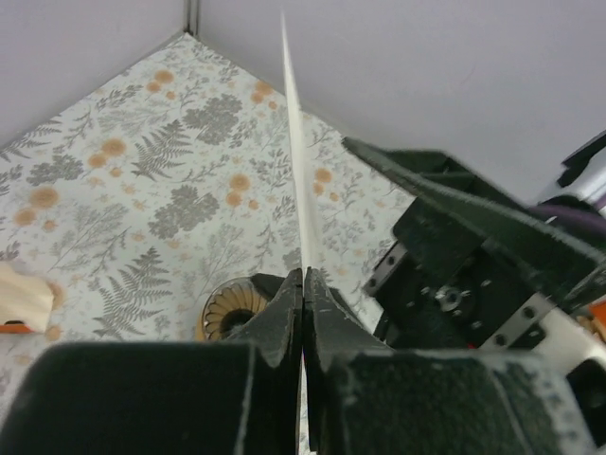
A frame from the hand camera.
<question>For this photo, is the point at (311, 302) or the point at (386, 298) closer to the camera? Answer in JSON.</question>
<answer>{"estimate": "point at (311, 302)"}</answer>
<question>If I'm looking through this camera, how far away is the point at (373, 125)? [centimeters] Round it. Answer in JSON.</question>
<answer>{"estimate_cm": 90}</answer>
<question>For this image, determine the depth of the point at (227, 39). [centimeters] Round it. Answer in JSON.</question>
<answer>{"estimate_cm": 90}</answer>
